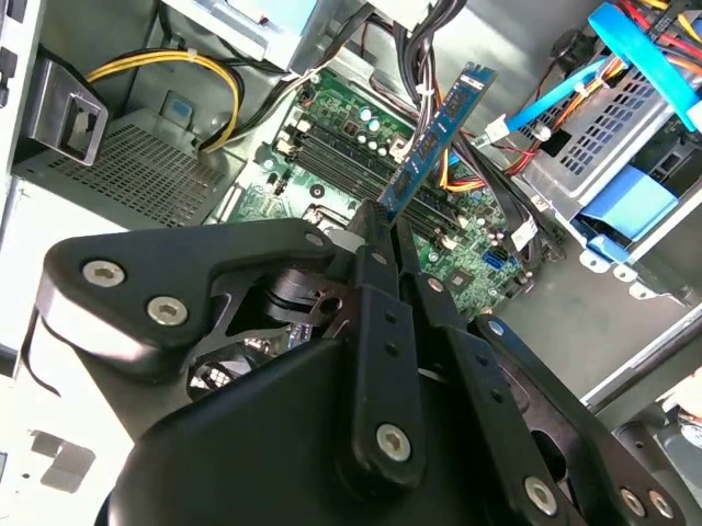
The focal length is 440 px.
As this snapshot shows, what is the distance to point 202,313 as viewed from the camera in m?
0.076

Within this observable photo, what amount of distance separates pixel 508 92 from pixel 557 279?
5.99 inches

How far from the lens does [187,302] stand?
7.6cm

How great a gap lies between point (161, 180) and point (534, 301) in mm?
299

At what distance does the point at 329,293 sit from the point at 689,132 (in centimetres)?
18.4

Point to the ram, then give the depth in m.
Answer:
[441,130], 0.157 m

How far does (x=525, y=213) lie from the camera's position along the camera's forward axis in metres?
0.284

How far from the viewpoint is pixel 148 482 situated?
5.2 centimetres

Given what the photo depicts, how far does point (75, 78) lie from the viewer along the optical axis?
18.0 cm

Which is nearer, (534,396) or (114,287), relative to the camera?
(114,287)

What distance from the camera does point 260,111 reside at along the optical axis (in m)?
0.317

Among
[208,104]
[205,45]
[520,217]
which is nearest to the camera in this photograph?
[520,217]

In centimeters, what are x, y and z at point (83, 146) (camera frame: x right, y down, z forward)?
(-12.1, -5.2, 19.7)

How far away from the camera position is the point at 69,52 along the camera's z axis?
0.684 ft

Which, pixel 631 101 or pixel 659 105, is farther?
pixel 631 101

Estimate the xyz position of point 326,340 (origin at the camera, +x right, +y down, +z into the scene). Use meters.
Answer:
(-0.005, 0.017, 0.090)

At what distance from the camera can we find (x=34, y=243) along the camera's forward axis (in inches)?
8.52

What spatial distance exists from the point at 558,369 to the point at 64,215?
12.59 inches
